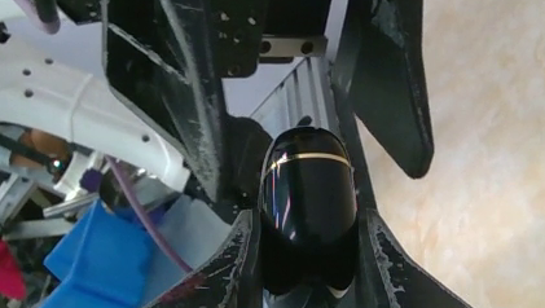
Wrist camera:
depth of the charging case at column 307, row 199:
5 in
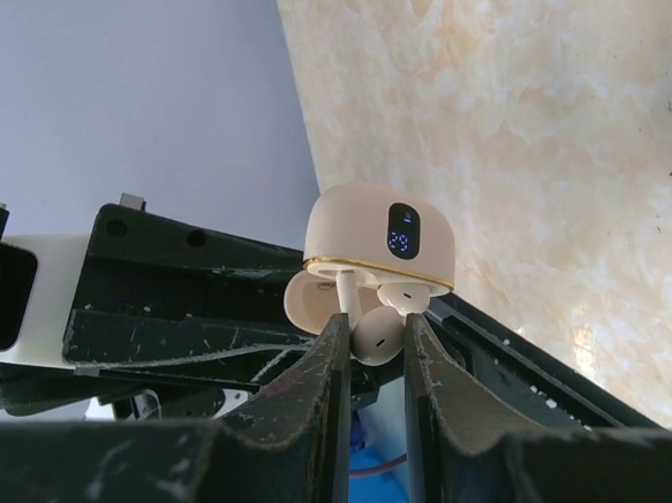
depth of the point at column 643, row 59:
8 in
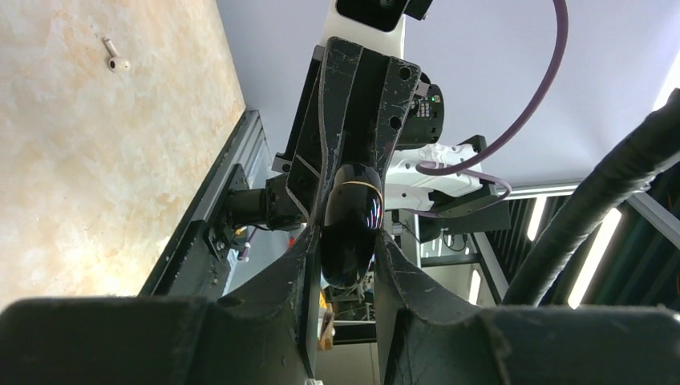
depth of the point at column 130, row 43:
15 in
